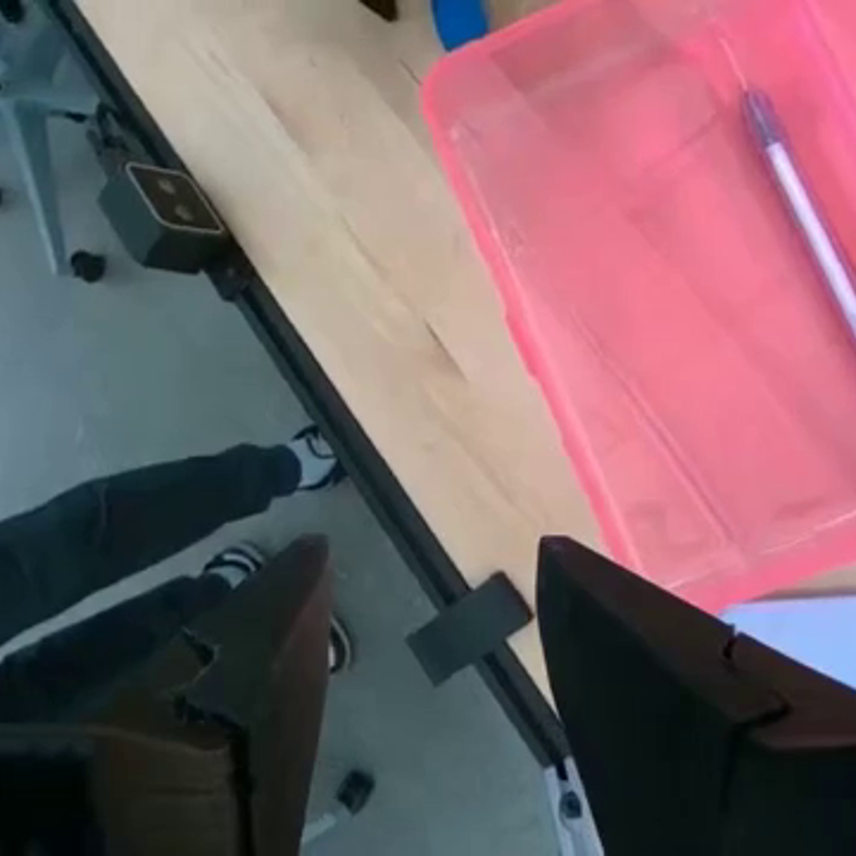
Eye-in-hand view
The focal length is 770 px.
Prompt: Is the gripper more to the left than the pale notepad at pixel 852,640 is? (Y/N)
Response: Y

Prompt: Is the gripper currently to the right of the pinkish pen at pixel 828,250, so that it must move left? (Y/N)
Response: N

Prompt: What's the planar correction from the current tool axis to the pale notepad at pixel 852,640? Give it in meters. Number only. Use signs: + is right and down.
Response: [0.164, 0.111]

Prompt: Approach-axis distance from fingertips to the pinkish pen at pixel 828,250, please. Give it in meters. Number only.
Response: 0.178

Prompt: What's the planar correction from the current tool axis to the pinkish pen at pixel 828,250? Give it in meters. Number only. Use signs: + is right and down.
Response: [0.151, -0.021]

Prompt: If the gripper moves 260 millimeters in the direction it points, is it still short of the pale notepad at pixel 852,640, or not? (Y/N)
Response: N

